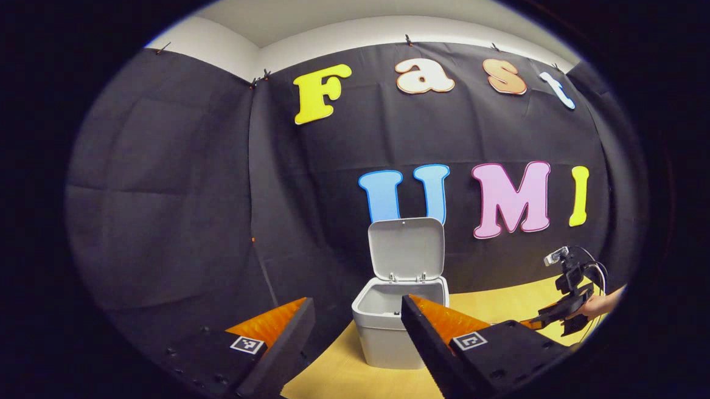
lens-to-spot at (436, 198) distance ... 25.8 inches.
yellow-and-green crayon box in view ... No.
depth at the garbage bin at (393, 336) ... 12.4 inches.
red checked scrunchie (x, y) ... Not in view.
